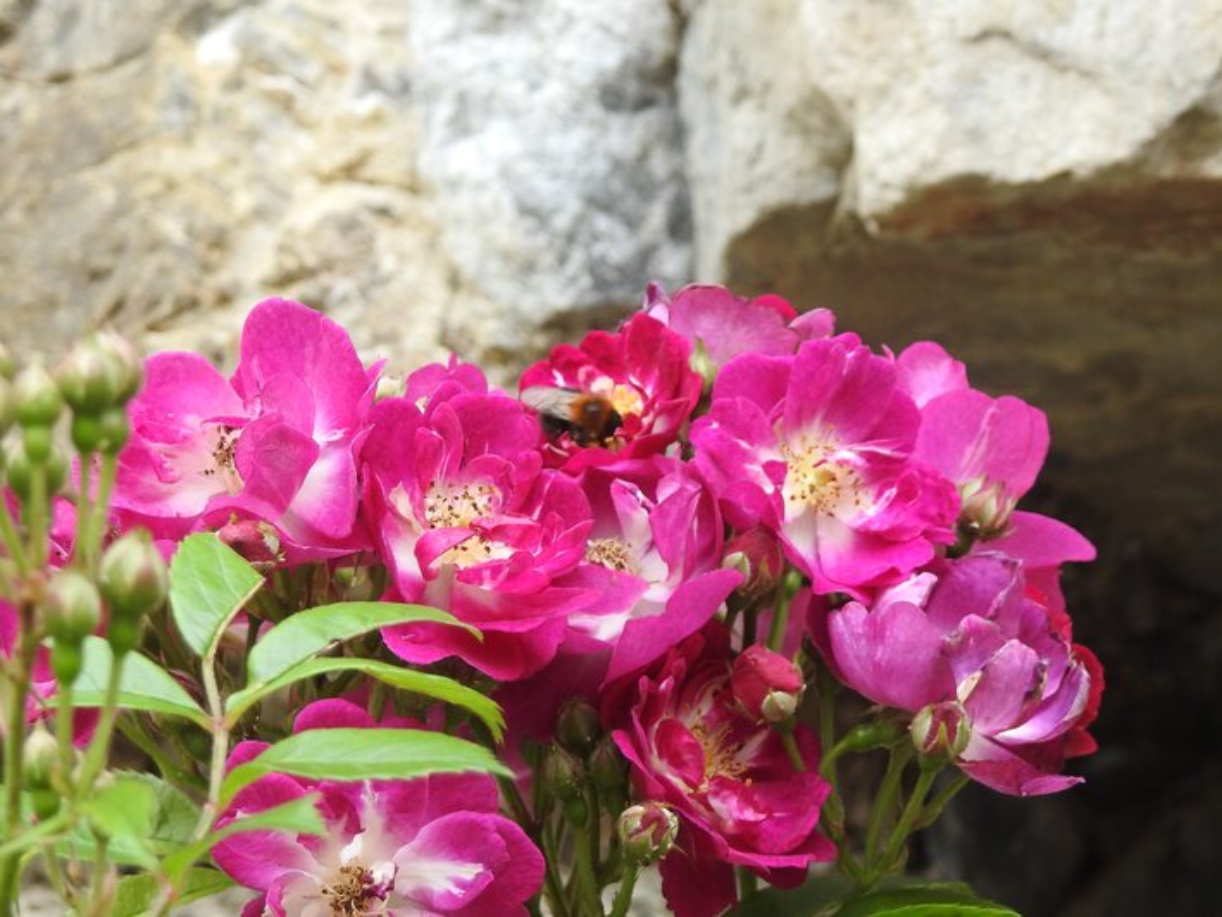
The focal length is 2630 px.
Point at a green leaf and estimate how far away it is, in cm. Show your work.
Pixel: (362, 757)
Opposite edges: (228, 774), (490, 754)
Apparent size = √((490 − 228)² + (774 − 754)²) = 263 px
Real size ≈ 3.3 cm
Distance = focal length × real size / apparent size = 2630 × 3.3 / 263 = 33.0 cm
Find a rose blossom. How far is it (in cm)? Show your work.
Pixel: (473, 530)
Opposite edges: (431, 395), (521, 674)
Apparent size = √((521 − 431)² + (674 − 395)²) = 293 px
Real size ≈ 4.3 cm
Distance = focal length × real size / apparent size = 2630 × 4.3 / 293 = 38.6 cm
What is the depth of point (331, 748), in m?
0.337
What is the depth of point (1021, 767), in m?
0.394
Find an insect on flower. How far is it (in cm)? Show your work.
Pixel: (574, 414)
Opposite edges: (521, 395), (617, 428)
Apparent size = √((617 − 521)² + (428 − 395)²) = 102 px
Real size ≈ 1.6 cm
Distance = focal length × real size / apparent size = 2630 × 1.6 / 102 = 41.3 cm
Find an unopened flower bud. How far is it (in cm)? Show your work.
Pixel: (133, 578)
Opposite edges: (111, 642), (138, 530)
Apparent size = √((138 − 111)² + (642 − 530)²) = 115 px
Real size ≈ 1.3 cm
Distance = focal length × real size / apparent size = 2630 × 1.3 / 115 = 29.7 cm
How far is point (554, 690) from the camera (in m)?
0.391
